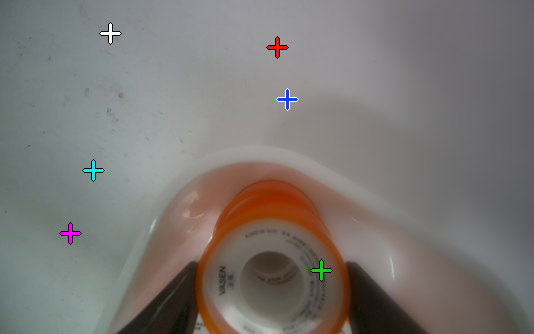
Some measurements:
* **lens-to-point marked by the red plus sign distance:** 12.8 centimeters
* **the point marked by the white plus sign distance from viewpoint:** 13.4 centimeters
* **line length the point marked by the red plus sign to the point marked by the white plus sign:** 12.0 centimeters
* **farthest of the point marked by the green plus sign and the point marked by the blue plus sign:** the point marked by the blue plus sign
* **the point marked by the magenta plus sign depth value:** 14.9 centimeters
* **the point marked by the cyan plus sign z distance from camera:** 14.3 centimeters
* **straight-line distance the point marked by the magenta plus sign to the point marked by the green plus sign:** 19.3 centimeters
